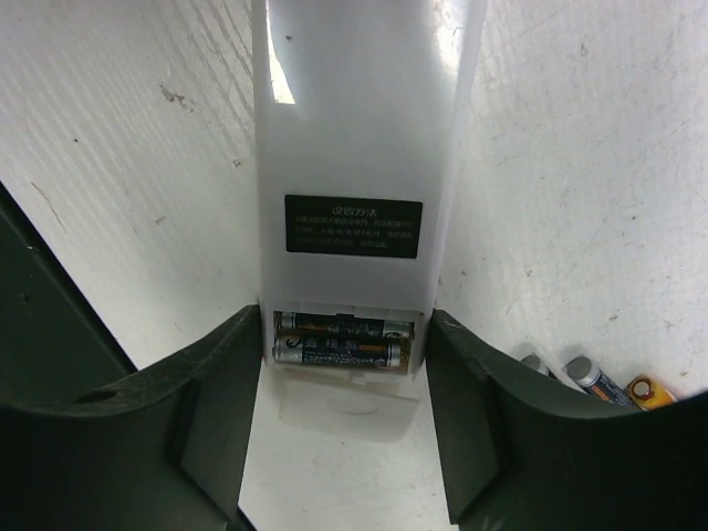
Report fingertip-to-small dark label range. Tell me briefly. 0.041 meters, roughly.
